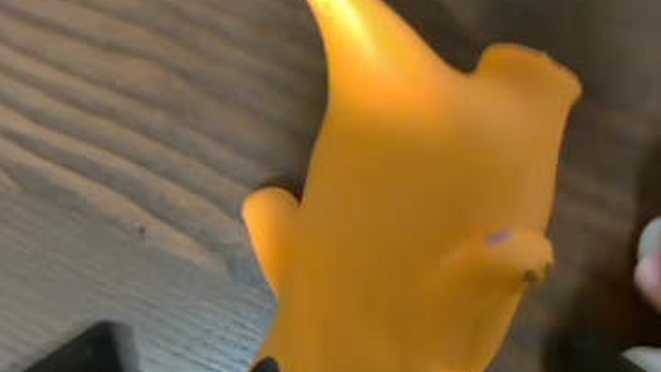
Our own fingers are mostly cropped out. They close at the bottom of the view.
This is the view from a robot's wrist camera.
How far should you strafe to line up with the orange toy animal at (405, 253), in inches? Answer in a sentence.

The lateral shift required before the jaws line up with the orange toy animal at (405, 253) is 0.7 inches to the right.

How far forward along the gripper's axis does the orange toy animal at (405, 253) sit relative to the gripper's fingertips, in inches? Answer in a sentence.

Along the tool axis, the orange toy animal at (405, 253) sits beyond the tool tip by 1.3 inches.

